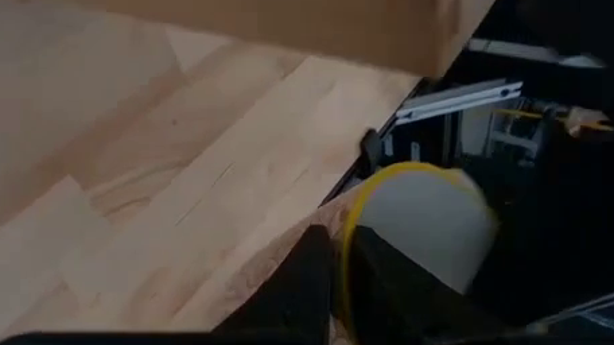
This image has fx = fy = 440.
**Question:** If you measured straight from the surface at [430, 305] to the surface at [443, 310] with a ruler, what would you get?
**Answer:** Roughly 0.2 cm

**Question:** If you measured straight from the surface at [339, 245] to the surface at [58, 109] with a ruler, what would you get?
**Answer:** Roughly 15.8 cm

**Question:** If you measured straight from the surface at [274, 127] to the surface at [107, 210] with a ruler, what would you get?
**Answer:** Roughly 13.9 cm

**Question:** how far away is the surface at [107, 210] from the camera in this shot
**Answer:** Roughly 23.5 cm

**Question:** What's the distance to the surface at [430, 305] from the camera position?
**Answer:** Roughly 6.6 cm

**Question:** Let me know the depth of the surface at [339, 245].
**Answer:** Roughly 10.3 cm

